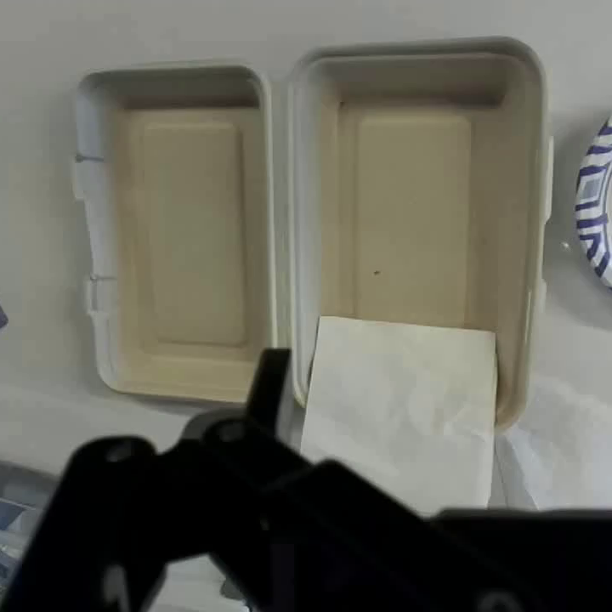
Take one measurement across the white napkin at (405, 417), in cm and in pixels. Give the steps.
Actual size ≈ 12.5 cm
Endpoints: (306, 408), (493, 426)
Size in pixels = √((493 - 306)² + (426 - 408)²) = 188 px
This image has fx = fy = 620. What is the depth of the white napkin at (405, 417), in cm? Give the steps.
Depth = focal length × actual size / size in pixels = 620 × 12.5 / 188 = 41.2 cm
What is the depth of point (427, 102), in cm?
41.2
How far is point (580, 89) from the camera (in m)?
0.395
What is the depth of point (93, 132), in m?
0.437
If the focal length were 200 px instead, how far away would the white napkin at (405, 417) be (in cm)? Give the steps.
Depth = focal length × actual size / size in pixels = 200 × 12.5 / 188 = 13.3 cm
